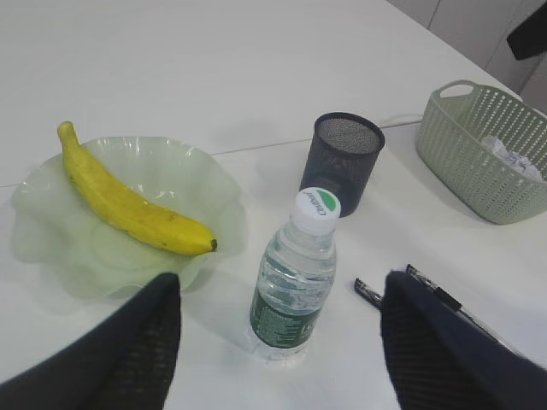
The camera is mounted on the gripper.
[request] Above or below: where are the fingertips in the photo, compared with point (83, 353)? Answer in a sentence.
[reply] In the photo, the fingertips are above point (83, 353).
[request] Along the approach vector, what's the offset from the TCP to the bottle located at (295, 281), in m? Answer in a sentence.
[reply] To be level with the bottle located at (295, 281), the gripper must still advance 0.159 metres.
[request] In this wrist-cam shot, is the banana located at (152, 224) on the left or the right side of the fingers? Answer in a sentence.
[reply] Compared with the jaws, the banana located at (152, 224) is off to the left.
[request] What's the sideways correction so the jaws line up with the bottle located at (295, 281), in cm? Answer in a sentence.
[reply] The side-to-side move that centers the gripper on the bottle located at (295, 281) is 1.2 centimetres to the right.
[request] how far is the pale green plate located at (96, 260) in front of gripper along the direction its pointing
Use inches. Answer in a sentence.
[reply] The approach-axis offset between the TCP and the pale green plate located at (96, 260) is 10.6 inches.
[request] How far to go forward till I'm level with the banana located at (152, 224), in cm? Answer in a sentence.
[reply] Along where the gripper points, the separation between its tips and the banana located at (152, 224) is 28.1 centimetres.
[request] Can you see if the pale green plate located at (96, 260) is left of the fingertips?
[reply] yep
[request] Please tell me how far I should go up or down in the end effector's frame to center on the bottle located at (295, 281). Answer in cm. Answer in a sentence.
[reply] In the tool frame, the vertical correction needed to align with the bottle located at (295, 281) is 9.7 centimetres down.
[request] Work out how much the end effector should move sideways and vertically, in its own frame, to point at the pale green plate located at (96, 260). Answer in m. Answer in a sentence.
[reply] To line the gripper up with the pale green plate located at (96, 260) in its own frame, it should move 0.183 metres to the left and 0.144 metres down.
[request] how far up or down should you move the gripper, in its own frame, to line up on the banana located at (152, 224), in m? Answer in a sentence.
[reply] The up/down offset of the banana located at (152, 224) from the tool axis, in the tool frame, is 0.110 metres down.
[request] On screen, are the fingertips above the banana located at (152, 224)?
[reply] Nope.
